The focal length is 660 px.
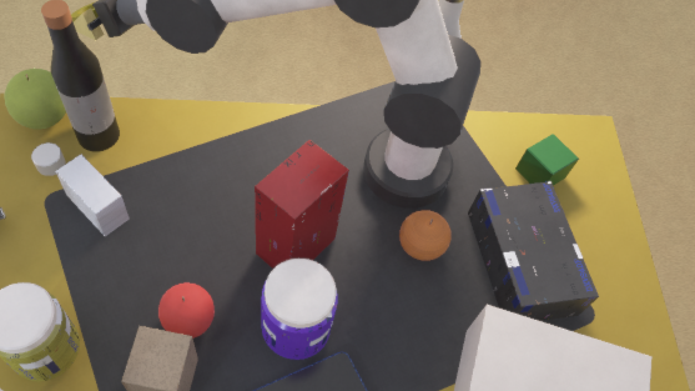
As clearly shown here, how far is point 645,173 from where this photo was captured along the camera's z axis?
5.916ft

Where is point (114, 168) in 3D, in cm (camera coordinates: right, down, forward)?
(-32.3, -3.8, 88.1)

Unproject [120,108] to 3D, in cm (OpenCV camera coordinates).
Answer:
(-33.3, -12.8, 93.7)

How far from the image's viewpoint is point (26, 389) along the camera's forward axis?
710 millimetres

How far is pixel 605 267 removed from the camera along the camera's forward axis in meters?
0.886

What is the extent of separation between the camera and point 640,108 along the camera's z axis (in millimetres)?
1924

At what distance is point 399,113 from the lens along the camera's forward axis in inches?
29.97

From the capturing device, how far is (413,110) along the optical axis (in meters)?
0.751

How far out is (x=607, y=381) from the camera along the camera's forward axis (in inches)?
28.08

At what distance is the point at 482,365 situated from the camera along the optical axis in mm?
706

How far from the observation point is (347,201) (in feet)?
2.936
